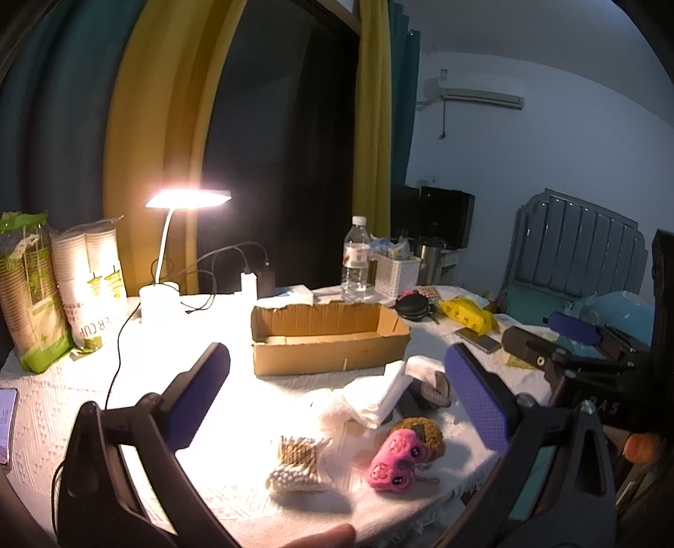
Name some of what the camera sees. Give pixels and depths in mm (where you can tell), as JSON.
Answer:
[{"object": "open cardboard box", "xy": [329, 337]}, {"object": "folded white towel", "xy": [379, 392], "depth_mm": 295}, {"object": "pink plush", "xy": [394, 461], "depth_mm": 205}, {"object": "brown plush", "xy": [428, 434], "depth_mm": 245}]

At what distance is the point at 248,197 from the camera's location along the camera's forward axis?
37.37 inches

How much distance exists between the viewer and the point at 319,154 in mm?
1152

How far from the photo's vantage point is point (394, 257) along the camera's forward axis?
0.687 meters

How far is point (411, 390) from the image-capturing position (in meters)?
0.328

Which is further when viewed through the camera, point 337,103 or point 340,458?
point 337,103

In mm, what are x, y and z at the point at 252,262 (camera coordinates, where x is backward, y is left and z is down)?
(-1042, 343, -39)

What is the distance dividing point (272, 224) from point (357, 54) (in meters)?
1.025

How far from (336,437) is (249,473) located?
0.385 feet

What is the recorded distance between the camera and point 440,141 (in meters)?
2.045

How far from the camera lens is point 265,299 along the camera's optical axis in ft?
1.922

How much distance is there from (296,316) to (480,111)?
2.465m

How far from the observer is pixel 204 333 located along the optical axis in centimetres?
45.0

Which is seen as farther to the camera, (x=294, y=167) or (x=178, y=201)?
(x=294, y=167)

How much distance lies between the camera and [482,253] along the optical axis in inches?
80.68

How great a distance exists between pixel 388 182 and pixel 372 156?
172 millimetres

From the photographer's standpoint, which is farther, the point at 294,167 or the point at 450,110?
the point at 450,110

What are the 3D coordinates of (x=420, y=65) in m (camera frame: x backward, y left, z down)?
(-1.865, -0.854, -2.059)
